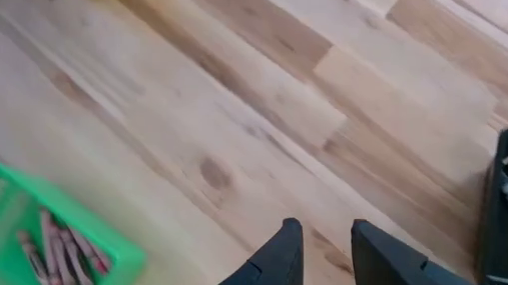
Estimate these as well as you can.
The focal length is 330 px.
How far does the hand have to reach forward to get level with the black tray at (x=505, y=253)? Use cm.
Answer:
10.6 cm
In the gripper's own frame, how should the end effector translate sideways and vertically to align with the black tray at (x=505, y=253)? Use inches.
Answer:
Right: 5.5 in, then down: 3.1 in
